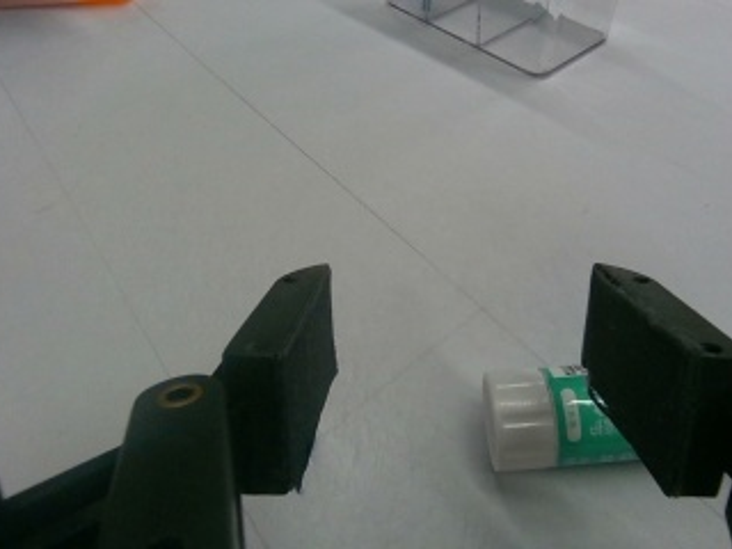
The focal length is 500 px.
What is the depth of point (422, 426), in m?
0.14
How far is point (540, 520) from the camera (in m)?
0.13
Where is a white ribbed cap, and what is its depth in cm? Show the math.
Location: (518, 412)
Opposite edges: (517, 372), (524, 468)
Size in pixels = √((524 - 517)² + (468 - 372)²) = 96 px
Real size ≈ 2.3 cm
Depth = focal length × real size / size in pixels = 500 × 2.3 / 96 = 12.0 cm
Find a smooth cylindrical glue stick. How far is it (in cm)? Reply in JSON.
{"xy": [550, 428], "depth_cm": 12.0}
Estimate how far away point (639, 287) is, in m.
0.09
